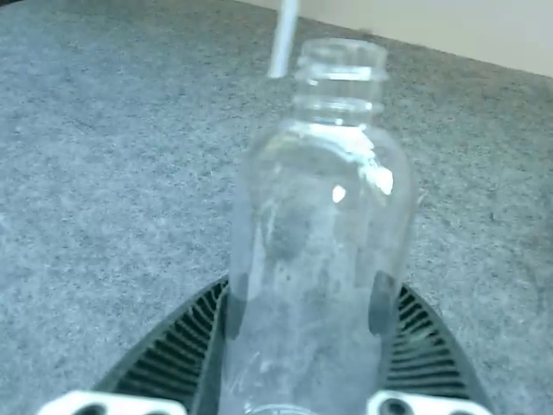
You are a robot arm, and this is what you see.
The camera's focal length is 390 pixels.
Looking through the camera, the spot at pixel (492, 130) is about 12.1 in away.
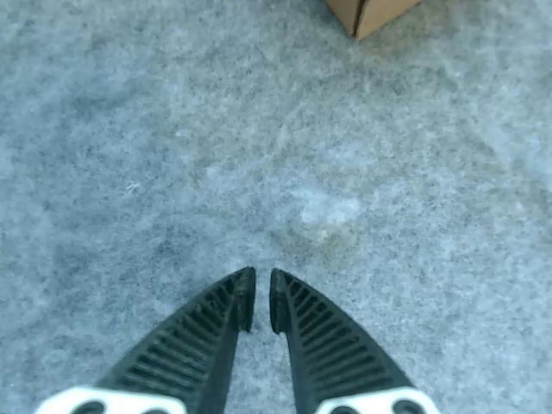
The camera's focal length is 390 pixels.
Looking through the camera, the spot at pixel (454, 347) is about 5.3 in away.
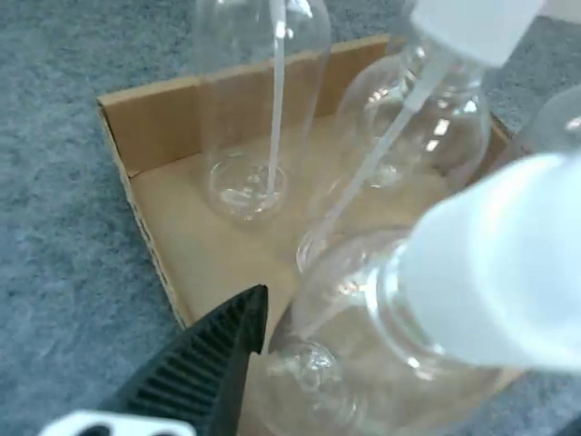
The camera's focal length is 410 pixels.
Looking through the camera, the spot at pixel (58, 285) is about 6.2 in away.
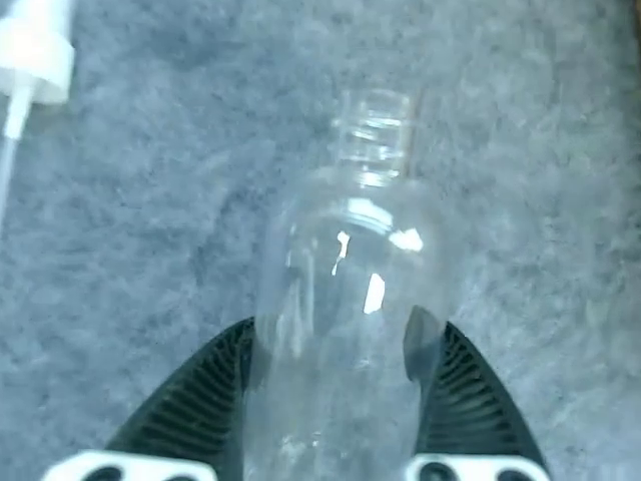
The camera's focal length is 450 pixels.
Looking through the camera, the spot at pixel (580, 102) is about 6.2 in away.
